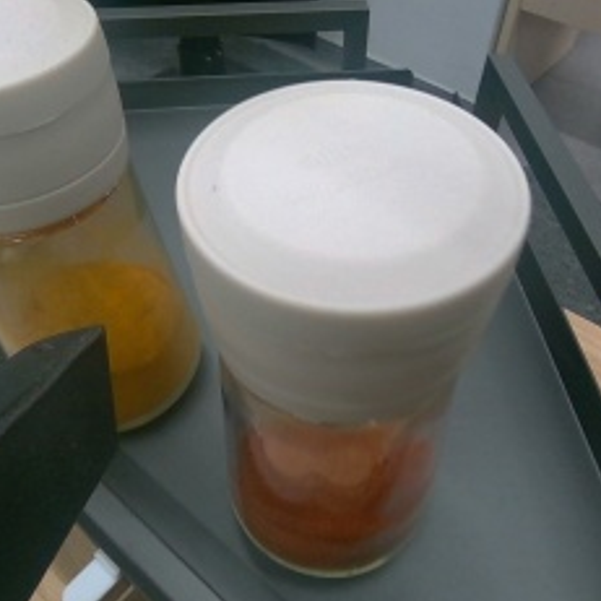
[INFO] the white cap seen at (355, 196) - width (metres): 0.050
